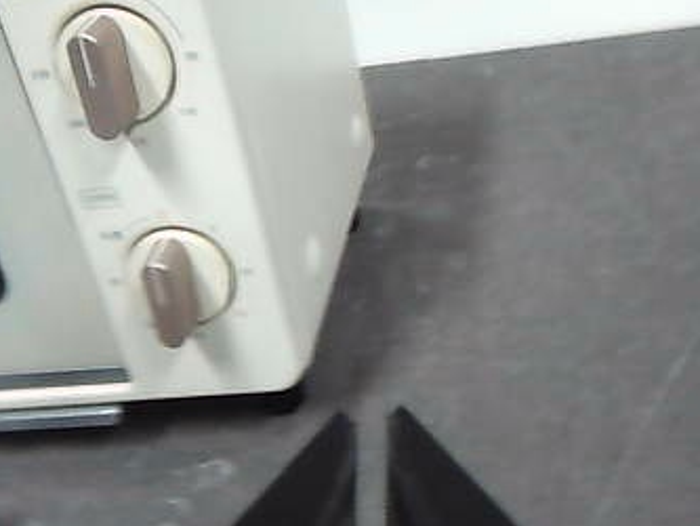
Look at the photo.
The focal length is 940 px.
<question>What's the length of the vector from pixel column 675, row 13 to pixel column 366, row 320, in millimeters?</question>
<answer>~410 millimeters</answer>
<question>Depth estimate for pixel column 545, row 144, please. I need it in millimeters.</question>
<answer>549 millimeters, roughly.</answer>
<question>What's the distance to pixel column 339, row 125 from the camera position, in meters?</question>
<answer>Somewhere near 0.427 meters.</answer>
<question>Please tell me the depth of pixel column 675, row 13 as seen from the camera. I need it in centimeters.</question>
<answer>Somewhere near 68.6 centimeters.</answer>
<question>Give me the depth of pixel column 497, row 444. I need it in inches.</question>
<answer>13.3 inches.</answer>
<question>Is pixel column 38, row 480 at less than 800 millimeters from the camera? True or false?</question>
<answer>True</answer>
